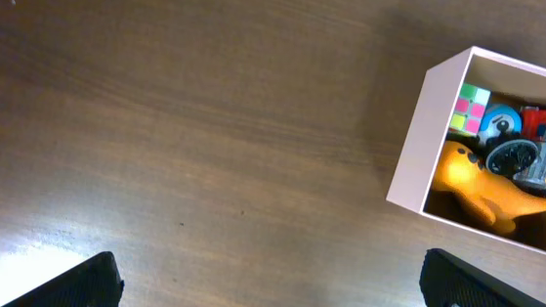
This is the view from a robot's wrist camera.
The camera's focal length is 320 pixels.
**Question:** Distance of point (319,269) from the lens?
[1] 43 cm [2] 22 cm [3] 31 cm [4] 61 cm
**Answer:** [1] 43 cm

**Question:** If I drew a straight line from point (319,269) to point (534,242), how long would it be?
[1] 27 cm [2] 19 cm [3] 13 cm [4] 40 cm
**Answer:** [1] 27 cm

**Question:** Depth of point (73,92) from the viewer?
[1] 20 cm [2] 9 cm [3] 44 cm [4] 95 cm
**Answer:** [3] 44 cm

**Question:** What is the distance between point (226,31) and point (73,92), measured point to point?
[1] 51 cm [2] 23 cm [3] 34 cm [4] 15 cm
**Answer:** [2] 23 cm

**Question:** What's the camera's distance to point (272,141)?
[1] 44 cm [2] 25 cm
**Answer:** [1] 44 cm

